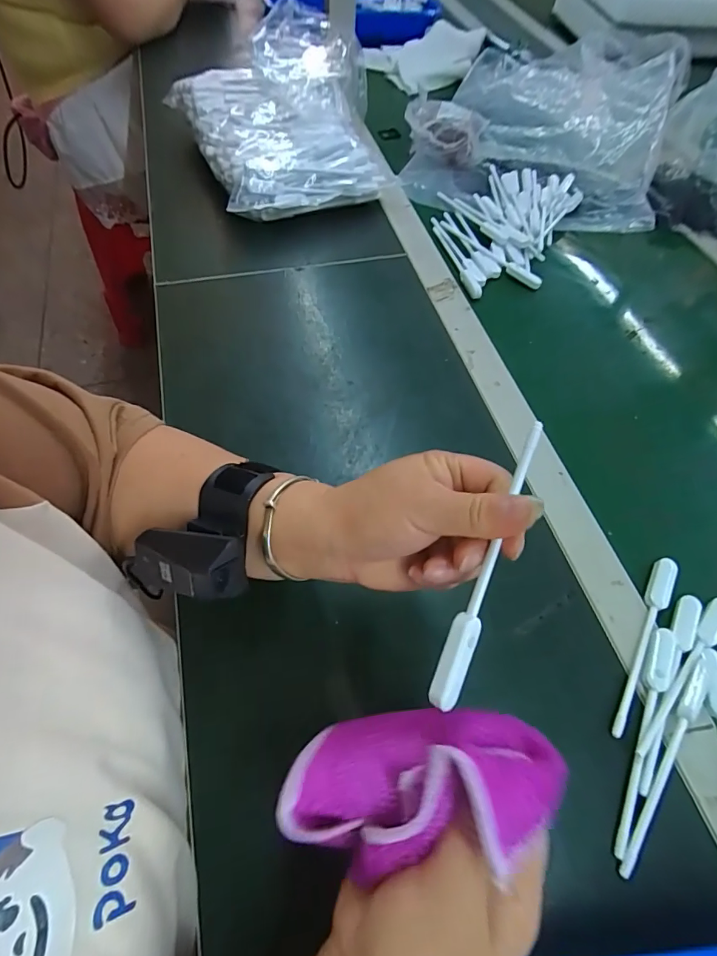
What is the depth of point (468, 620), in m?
0.210
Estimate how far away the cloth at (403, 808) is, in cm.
19.3
